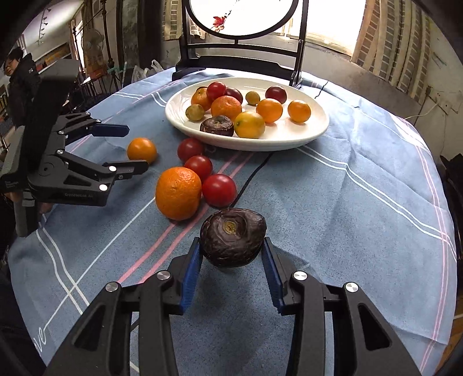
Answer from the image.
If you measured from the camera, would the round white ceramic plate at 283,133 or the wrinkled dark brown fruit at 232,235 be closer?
the wrinkled dark brown fruit
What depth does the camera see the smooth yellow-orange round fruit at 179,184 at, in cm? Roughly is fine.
13 centimeters
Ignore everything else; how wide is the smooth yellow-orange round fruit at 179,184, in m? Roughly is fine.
0.04 meters
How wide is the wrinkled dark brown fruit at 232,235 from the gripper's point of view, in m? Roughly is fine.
0.04 meters
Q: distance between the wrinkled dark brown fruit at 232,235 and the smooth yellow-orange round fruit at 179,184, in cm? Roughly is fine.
6 centimeters
